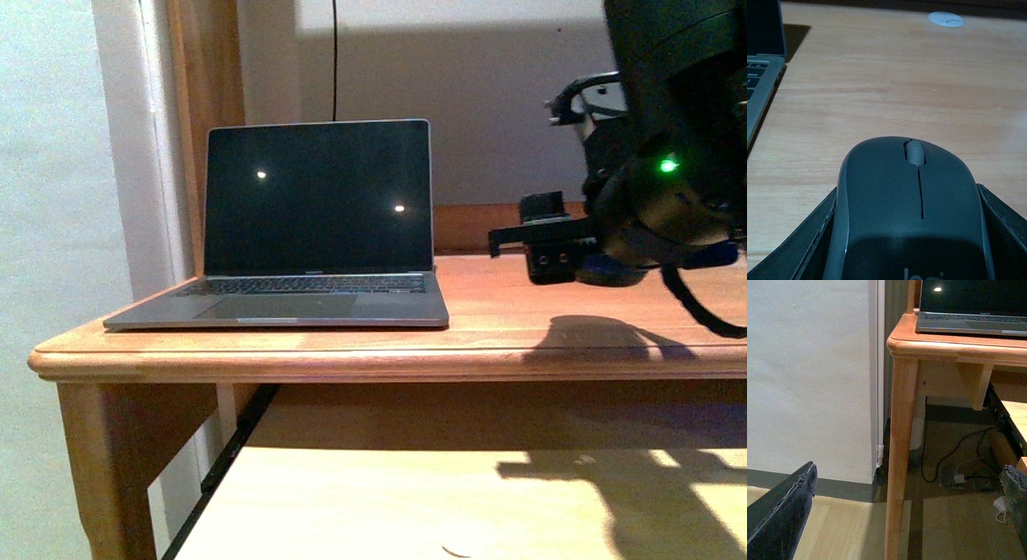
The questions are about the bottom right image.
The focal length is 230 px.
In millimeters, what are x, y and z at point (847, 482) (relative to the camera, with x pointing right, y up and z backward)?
(-162, -256, -955)

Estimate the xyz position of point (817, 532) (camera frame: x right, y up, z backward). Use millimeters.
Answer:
(-265, -429, -875)

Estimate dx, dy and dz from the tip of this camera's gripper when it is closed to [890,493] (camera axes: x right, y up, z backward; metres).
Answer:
(-0.002, -0.142, -0.416)

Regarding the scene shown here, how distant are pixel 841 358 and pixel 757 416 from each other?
394 mm

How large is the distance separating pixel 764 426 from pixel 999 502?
3.291 feet

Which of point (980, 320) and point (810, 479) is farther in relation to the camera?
point (980, 320)

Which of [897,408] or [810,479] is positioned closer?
[810,479]

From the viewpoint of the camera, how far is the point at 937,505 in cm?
99.4

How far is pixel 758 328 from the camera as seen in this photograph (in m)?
0.67

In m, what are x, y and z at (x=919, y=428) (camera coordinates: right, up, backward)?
(0.146, -0.037, -1.034)

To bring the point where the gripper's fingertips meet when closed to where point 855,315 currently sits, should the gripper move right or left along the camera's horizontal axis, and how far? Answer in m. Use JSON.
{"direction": "left", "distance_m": 0.094}

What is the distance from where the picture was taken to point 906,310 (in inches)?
23.70

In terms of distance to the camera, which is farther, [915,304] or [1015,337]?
[915,304]

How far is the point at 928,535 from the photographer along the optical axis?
87.6 cm

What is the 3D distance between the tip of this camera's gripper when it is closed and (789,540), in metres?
0.05

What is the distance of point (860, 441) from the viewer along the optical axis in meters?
0.84

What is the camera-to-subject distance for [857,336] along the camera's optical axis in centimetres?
65.4

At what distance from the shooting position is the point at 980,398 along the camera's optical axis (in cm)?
37.2

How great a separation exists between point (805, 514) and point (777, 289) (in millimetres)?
691

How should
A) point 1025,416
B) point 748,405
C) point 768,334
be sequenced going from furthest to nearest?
point 748,405, point 768,334, point 1025,416

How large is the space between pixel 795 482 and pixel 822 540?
903mm

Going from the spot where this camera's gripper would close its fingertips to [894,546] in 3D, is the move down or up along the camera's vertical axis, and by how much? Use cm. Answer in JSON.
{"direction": "down", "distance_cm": 32.1}

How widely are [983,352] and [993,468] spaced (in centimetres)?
104.4

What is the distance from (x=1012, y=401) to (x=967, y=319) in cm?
20.0

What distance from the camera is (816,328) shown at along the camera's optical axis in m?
0.65

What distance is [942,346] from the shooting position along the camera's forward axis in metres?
0.32

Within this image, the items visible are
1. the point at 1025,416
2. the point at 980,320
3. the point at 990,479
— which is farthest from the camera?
the point at 990,479
